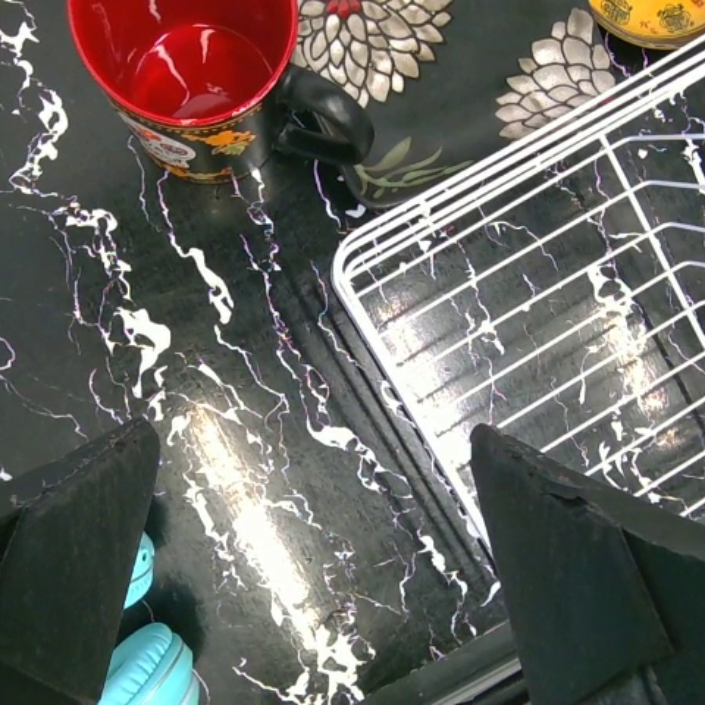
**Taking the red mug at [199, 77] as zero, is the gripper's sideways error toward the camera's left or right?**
right

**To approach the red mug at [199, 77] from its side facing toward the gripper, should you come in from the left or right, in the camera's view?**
right

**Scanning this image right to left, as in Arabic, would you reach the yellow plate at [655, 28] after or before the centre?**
before

